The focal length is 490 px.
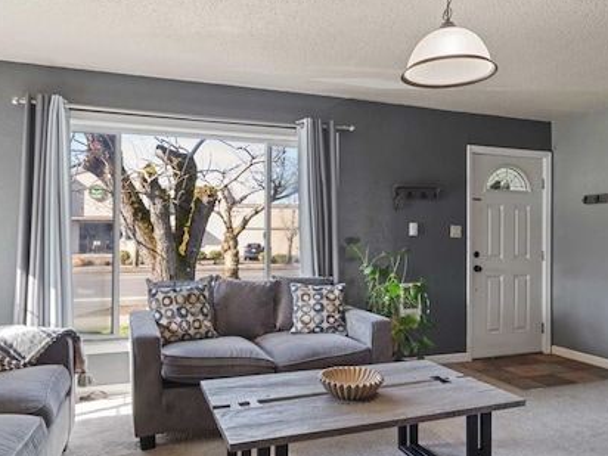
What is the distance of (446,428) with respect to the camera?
9.62ft

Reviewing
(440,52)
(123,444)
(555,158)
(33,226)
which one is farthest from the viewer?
(555,158)

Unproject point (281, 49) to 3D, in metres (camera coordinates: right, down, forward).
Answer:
(-0.15, -1.16, 3.27)

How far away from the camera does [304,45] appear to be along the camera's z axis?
320 cm

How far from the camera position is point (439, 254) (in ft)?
15.2

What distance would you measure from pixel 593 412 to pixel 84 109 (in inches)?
164

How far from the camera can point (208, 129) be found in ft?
13.1

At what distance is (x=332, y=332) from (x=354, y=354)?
0.36 metres

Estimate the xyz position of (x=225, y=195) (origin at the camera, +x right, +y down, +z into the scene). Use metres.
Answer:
(-0.66, -0.27, 4.11)

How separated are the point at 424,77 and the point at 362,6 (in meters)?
0.55

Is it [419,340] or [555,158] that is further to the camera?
[555,158]

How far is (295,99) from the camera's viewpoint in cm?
423

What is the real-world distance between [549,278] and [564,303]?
291mm

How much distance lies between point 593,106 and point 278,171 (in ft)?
9.74

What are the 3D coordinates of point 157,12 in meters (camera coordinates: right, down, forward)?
(-0.80, -1.17, 2.74)

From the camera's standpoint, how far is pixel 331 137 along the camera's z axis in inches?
163

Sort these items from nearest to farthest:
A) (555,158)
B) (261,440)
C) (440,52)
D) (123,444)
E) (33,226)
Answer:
(261,440)
(440,52)
(123,444)
(33,226)
(555,158)

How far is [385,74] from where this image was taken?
3.75m

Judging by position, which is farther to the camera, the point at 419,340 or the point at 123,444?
the point at 419,340

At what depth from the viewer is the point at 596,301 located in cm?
460

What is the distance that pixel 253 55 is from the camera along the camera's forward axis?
3.37 m

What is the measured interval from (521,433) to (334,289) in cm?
150
